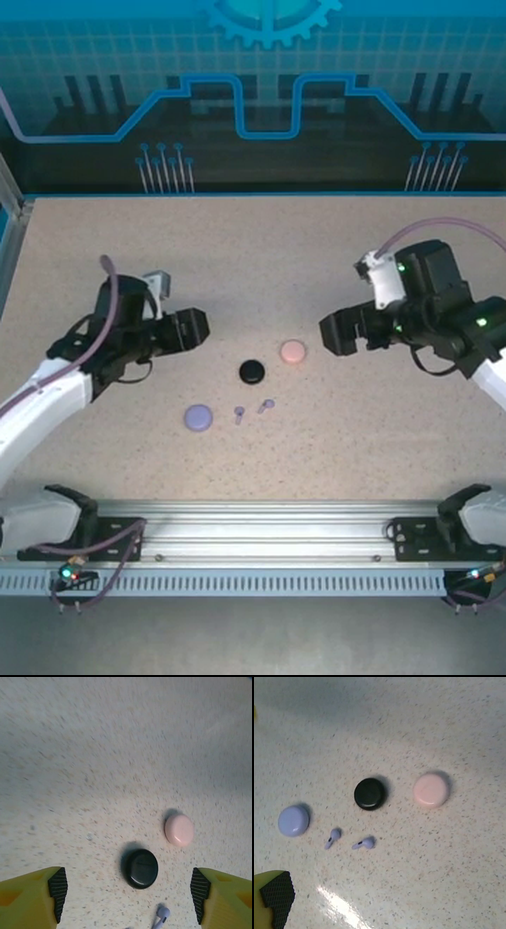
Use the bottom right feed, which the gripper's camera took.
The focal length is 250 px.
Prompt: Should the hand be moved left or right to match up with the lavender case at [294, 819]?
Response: left

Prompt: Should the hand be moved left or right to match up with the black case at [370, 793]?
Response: left

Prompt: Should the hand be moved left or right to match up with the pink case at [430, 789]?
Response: right

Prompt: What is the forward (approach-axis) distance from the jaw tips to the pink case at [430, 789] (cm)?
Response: 22.9 cm

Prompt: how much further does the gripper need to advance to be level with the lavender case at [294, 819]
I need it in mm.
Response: 248 mm

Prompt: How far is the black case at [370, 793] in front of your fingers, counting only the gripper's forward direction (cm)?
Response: 24.6 cm

